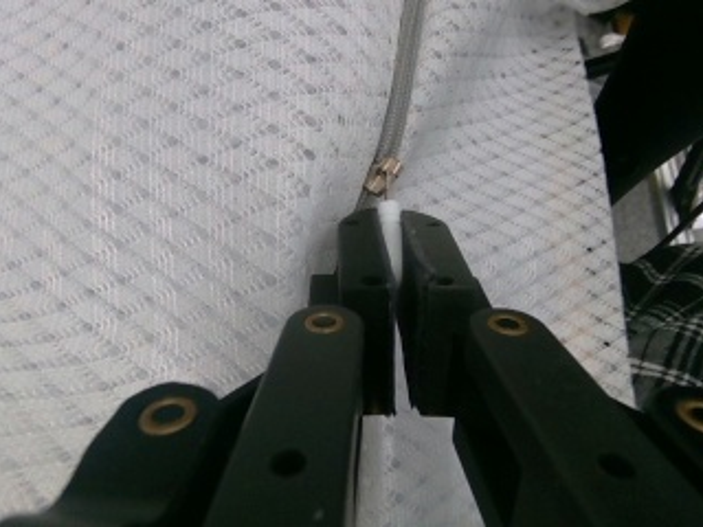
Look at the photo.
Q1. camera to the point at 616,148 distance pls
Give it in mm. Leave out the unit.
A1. 343

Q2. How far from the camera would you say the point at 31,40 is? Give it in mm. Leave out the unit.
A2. 143

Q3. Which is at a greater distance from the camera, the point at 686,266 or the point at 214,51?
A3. point at 686,266

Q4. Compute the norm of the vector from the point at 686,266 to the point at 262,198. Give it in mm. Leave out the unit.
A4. 256

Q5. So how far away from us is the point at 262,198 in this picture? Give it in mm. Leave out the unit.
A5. 121

